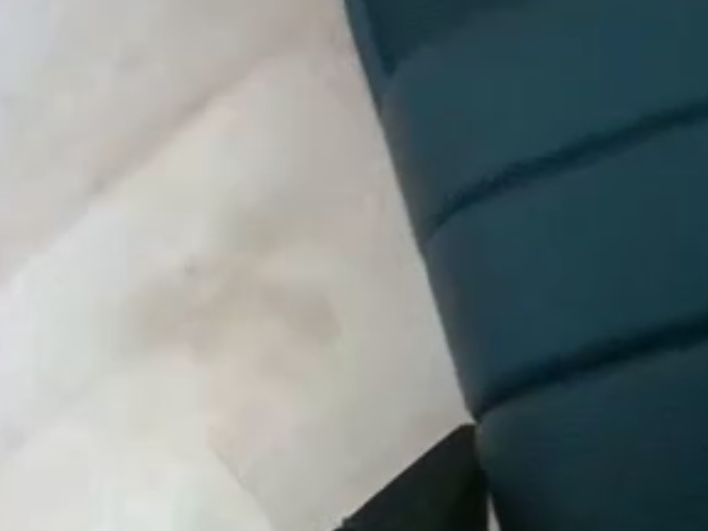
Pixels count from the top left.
How far away from the viewer does the spot at (640,522) sit (mm)? Use a full sentence. Answer: The depth of the spot at (640,522) is 78 millimetres.
How far away does the spot at (232,323) sit from the point where this was shot (mm)? Use a full sentence. Answer: In camera coordinates, the spot at (232,323) has a depth of 148 millimetres.
how far is it the spot at (89,106) to the spot at (227,286)
[mm] Use a full sentence. Answer: The distance separating the spot at (89,106) and the spot at (227,286) is roughly 42 millimetres.
What distance is the spot at (89,106) from the camera at (mm)? Use a full sentence. Answer: Looking through the camera, the spot at (89,106) is about 159 millimetres away.
Please report the distance between the lens and the spot at (333,377). [mm] Use a full sentence. Answer: The camera's distance to the spot at (333,377) comes out to 141 millimetres.
Would you say the spot at (126,234) lies more than 63 millimetres from where the camera is? Answer: yes
